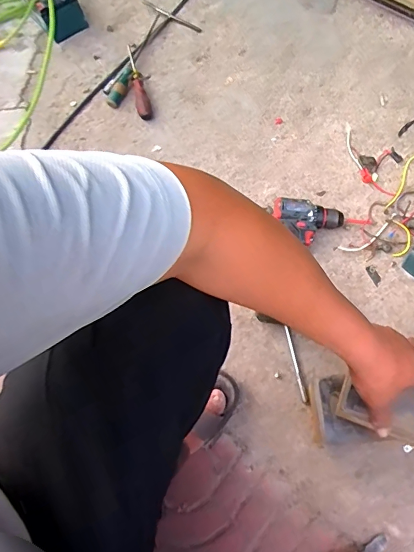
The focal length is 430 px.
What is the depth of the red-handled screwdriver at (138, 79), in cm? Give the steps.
Opposite edges: (128, 45), (147, 120)
Real span parallel to the image plane ≈ 18.1 cm
Span in the image = √((147 − 128)² + (120 − 45)²) = 77 px
Distance from the camera = focal length × real span ÷ span in the image = 430 × 18.1 ÷ 77 = 101.1 cm
